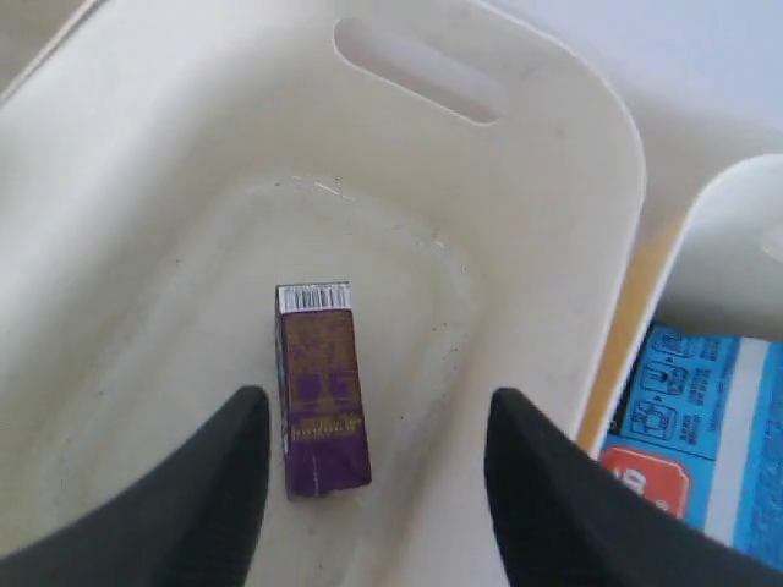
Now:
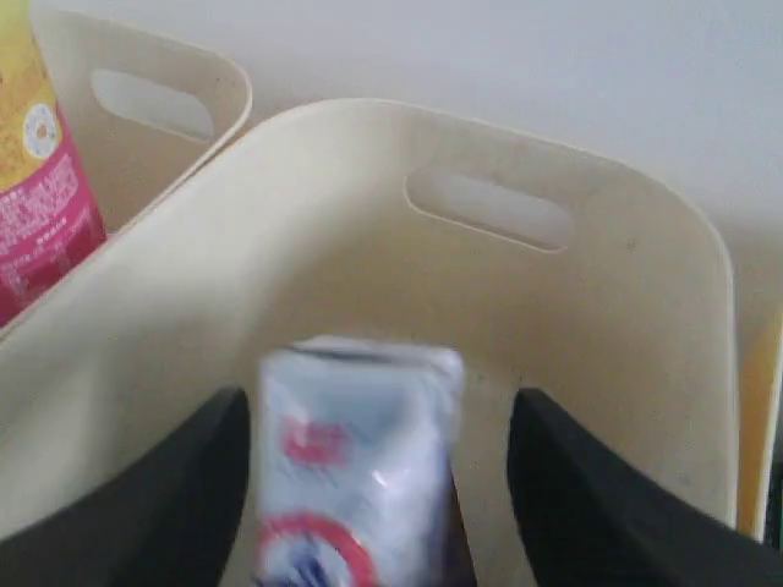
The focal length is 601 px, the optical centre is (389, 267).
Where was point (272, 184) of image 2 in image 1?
[178, 29]
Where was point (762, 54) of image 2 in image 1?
out of view
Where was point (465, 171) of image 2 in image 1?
[400, 27]
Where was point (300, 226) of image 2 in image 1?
[214, 74]
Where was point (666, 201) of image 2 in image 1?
[599, 99]
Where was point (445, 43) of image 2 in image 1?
out of view
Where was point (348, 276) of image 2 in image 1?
[268, 125]
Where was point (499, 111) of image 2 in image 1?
out of view
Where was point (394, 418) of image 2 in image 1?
moved
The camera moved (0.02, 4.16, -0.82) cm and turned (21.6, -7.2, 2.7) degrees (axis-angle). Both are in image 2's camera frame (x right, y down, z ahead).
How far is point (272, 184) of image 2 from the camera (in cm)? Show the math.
Same point in image 1: (178, 29)
Lens distortion: small
Corrected for the turn = (178, 29) rotated by (-21.6, 7.2, -2.7) degrees = (267, 278)
Parallax in y = 278 − 184 = 94 px
Pixels from centre = 278 − 267 = 11 px
Depth = (focal length × move down − pixels from centre × move ahead) / parallax = (601 × 4.16 − 11 × (-0.82)) / 94 = (2500.16 − (-9.02)) / 94 = 2509.18 / 94 = 26.7 cm
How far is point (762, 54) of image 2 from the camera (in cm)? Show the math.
Same point in image 1: out of view, so can't triangulate
Depth by eye ≈ 20.1 cm
